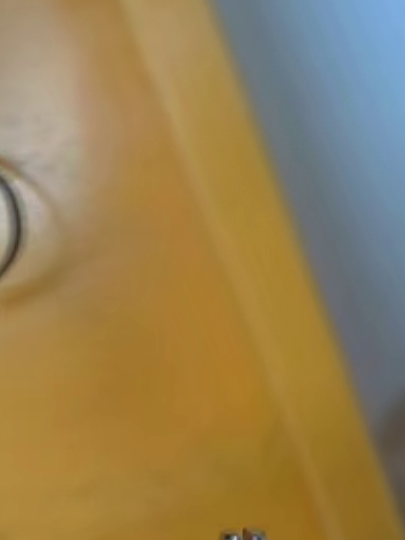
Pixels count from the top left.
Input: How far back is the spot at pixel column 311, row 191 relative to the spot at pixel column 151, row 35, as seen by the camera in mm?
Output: Approximately 70 mm.
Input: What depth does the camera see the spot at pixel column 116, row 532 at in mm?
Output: Approximately 253 mm.
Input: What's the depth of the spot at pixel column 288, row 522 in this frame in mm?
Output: Approximately 249 mm.
